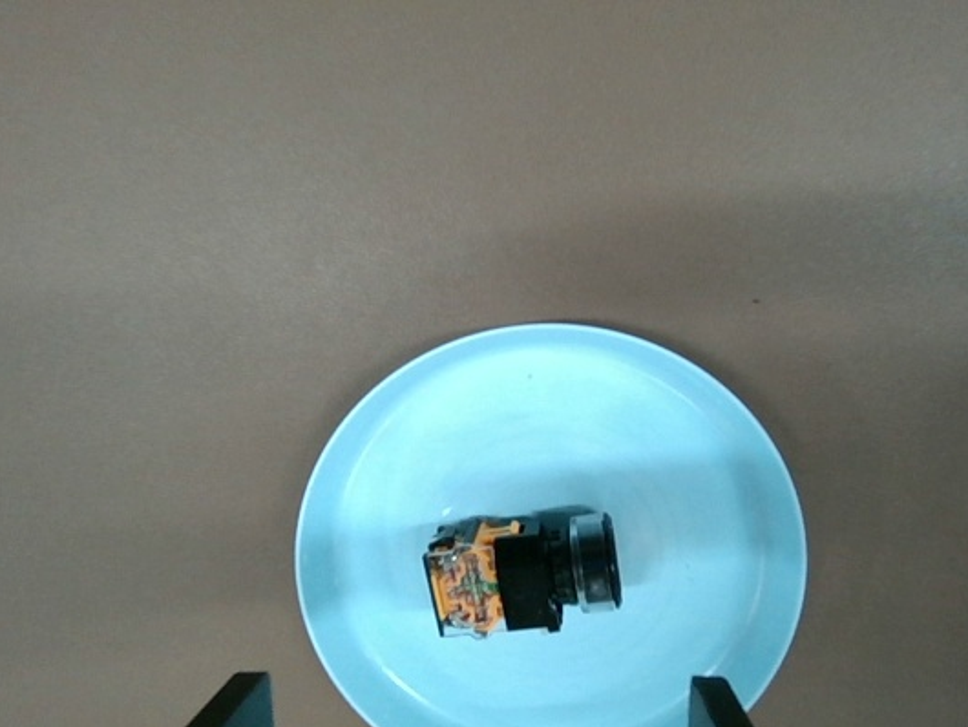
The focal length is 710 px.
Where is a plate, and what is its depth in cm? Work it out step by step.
Pixel: (537, 413)
Opposite edges: (358, 713), (740, 403)
Size in pixels = √((740 − 358)² + (713 − 403)²) = 492 px
Actual size ≈ 18.5 cm
Distance = focal length × actual size ÷ size in pixels = 710 × 18.5 ÷ 492 = 26.7 cm
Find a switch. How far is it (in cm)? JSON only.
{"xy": [519, 579], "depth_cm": 24.4}
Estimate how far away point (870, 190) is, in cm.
24.0
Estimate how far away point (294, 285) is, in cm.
25.3
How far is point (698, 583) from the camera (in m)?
0.271
